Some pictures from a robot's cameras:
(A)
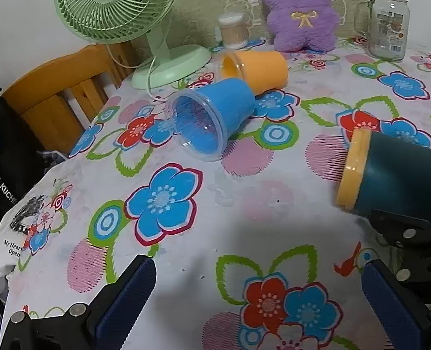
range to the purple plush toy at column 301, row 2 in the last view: 13.5 in
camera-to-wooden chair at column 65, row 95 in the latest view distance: 26.1 in
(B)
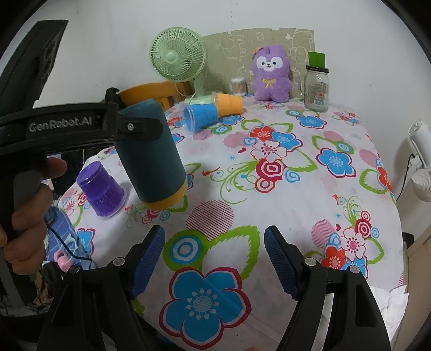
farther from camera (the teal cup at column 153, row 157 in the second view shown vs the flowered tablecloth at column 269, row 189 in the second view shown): the flowered tablecloth
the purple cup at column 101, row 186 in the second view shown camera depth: 8.3 in
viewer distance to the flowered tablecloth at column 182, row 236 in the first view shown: 8.2 in
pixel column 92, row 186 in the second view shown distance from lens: 7.9 in
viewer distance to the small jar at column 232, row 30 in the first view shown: 17.8 in
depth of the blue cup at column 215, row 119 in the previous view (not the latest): 8.5 in
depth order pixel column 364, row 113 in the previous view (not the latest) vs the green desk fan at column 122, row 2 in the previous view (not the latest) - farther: the green desk fan at column 122, row 2 in the previous view (not the latest)
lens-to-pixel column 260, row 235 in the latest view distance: 6.9 in
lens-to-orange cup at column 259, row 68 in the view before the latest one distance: 11.1 in
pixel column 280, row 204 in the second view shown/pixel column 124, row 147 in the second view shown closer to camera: pixel column 124, row 147 in the second view shown
